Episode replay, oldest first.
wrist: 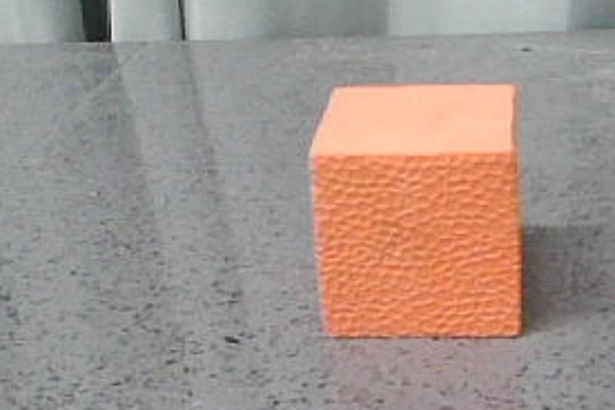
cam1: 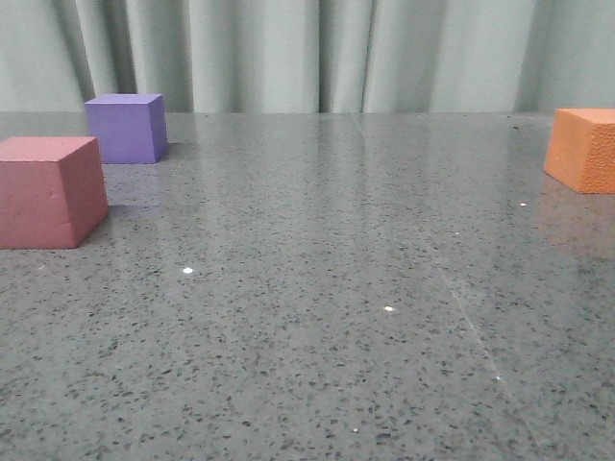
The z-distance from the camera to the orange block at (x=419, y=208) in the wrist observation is 0.310 m.
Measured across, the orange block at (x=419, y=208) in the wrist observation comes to 0.059 m.
